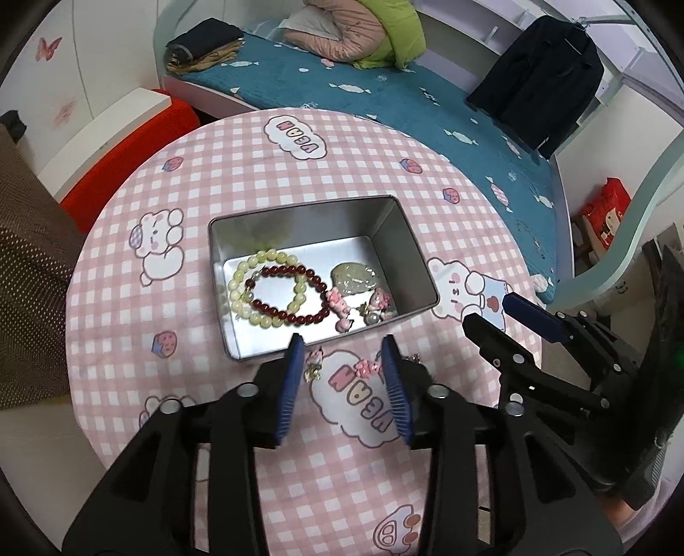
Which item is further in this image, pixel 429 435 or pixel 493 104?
pixel 493 104

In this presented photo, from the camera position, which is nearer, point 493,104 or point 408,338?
point 408,338

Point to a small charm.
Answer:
(314, 365)

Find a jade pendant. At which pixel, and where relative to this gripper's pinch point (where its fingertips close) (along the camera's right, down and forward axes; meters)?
(355, 277), offset (0.011, -0.033, 0.099)

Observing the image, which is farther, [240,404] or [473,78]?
[473,78]

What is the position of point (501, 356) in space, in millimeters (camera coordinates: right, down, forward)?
(87, 45, 120)

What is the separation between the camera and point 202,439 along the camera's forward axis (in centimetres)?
6.1

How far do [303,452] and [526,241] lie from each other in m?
0.915

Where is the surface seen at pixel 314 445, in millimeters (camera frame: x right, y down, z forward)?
(-22, 135, 176)

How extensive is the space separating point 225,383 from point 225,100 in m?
0.985

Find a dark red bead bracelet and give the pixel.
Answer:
[274, 312]

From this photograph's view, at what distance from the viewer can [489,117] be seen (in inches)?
44.47

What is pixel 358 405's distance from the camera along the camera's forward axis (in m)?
0.197

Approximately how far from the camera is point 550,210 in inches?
35.24

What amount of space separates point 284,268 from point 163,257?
0.385 feet

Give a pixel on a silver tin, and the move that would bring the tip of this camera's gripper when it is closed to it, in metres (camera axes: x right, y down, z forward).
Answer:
(299, 211), offset (-0.030, -0.080, 0.052)

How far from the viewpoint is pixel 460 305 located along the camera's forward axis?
0.845 feet

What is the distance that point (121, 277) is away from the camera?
0.181 metres

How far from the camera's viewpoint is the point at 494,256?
0.982 feet

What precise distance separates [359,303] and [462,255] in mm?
145

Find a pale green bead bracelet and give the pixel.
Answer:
[255, 260]

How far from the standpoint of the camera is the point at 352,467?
0.174 m
